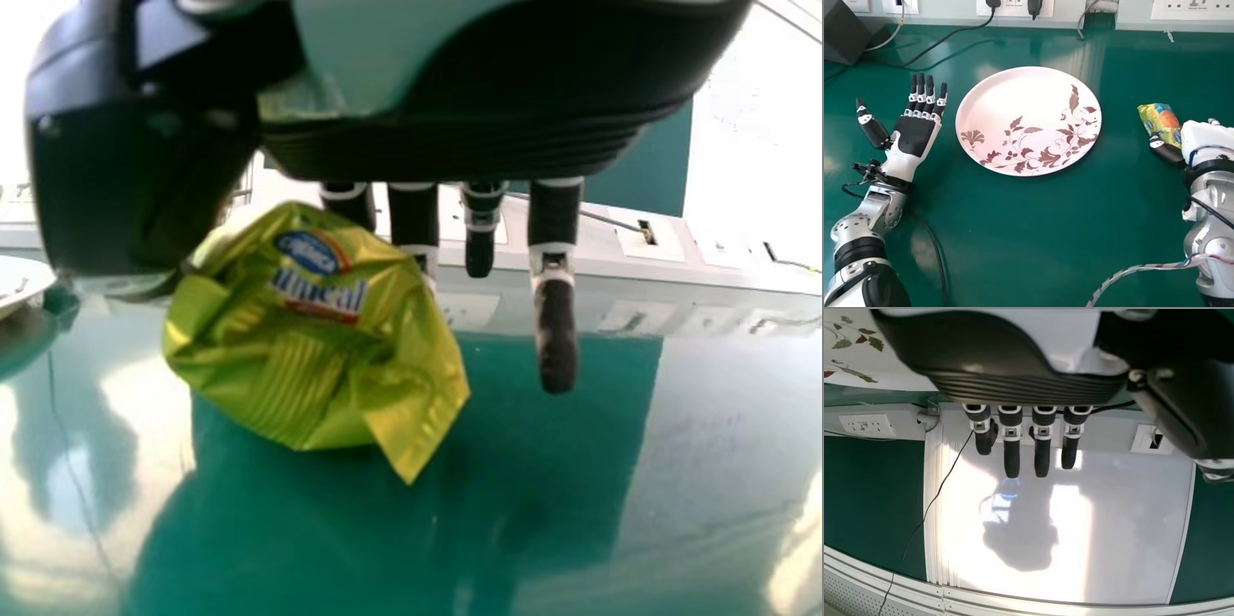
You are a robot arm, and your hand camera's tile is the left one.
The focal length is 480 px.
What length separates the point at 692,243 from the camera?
66.3 centimetres

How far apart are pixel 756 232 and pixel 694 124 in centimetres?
23.0

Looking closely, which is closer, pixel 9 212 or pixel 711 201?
pixel 9 212

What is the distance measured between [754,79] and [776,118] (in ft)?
0.299

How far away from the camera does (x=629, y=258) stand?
60.1cm

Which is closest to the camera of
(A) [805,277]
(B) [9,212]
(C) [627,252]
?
(B) [9,212]

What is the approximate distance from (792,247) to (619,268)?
470 mm

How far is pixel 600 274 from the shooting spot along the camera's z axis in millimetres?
592

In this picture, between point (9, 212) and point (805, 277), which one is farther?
point (805, 277)

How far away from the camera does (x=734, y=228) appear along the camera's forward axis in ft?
2.395

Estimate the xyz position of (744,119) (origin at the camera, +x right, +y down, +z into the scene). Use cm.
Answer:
(53.9, -33.4, 71.8)

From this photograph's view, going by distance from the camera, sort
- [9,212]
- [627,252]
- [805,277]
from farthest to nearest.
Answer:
[805,277] → [627,252] → [9,212]

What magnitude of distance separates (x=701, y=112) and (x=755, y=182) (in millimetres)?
185

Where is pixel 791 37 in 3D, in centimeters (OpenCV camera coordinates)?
(68.6, -52.8, 69.4)

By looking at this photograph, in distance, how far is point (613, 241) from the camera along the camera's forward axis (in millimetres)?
610

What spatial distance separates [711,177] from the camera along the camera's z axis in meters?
0.727

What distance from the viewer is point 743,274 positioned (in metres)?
0.663

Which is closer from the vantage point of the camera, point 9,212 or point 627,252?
point 9,212

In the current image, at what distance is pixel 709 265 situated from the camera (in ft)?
2.109

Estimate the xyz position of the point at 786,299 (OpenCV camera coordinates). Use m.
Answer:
(0.513, -0.013, 0.608)

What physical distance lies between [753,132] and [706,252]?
0.293 m

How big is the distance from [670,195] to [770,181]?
0.871 ft

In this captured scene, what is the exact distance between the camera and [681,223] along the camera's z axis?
683 mm
